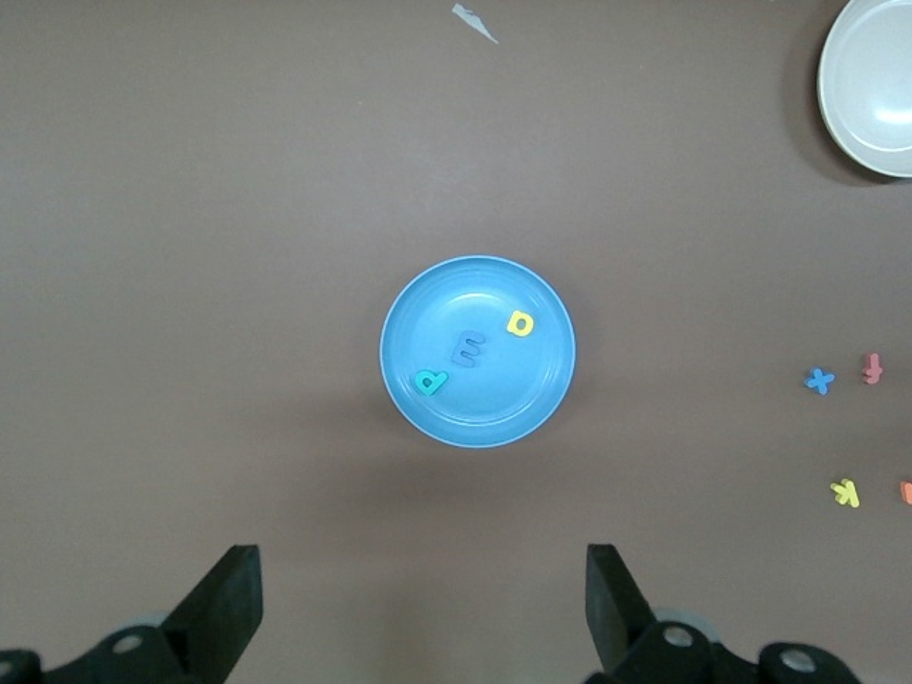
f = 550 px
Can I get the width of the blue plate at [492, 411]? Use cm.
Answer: 19.6
